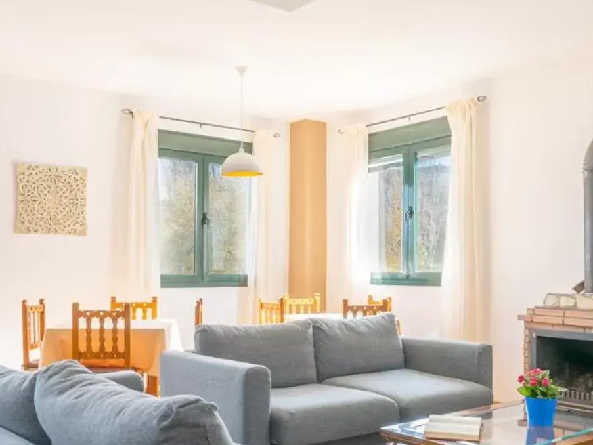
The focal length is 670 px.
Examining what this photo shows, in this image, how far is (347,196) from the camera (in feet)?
21.7

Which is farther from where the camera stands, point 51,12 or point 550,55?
point 550,55

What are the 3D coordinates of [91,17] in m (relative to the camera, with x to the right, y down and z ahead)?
(-1.27, -1.27, 4.14)

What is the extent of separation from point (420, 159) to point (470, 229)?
1004 mm

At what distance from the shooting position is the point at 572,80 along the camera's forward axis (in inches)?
196

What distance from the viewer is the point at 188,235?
635cm

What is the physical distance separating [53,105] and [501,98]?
3.70 m

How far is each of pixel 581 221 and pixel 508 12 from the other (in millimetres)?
1659

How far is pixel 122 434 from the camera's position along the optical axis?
4.36 ft

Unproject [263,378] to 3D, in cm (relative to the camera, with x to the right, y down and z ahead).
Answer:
(-15, 72, 301)

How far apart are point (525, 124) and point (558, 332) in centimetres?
170

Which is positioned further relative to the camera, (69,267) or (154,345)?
(69,267)

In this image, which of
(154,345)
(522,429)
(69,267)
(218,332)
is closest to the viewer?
(522,429)

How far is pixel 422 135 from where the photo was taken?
6.08 m

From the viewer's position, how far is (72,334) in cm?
422

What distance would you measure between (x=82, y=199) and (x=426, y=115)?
311cm

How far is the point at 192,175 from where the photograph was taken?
644 cm

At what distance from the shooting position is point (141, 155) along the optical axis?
233 inches

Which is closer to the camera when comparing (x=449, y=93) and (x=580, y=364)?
(x=580, y=364)

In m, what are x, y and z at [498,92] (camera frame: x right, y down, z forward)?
(1.62, -1.04, 5.48)

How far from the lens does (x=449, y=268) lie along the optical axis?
5.59 meters

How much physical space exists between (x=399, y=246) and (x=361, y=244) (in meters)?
0.41

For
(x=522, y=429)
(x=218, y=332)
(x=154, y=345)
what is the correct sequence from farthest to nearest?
(x=154, y=345) → (x=218, y=332) → (x=522, y=429)
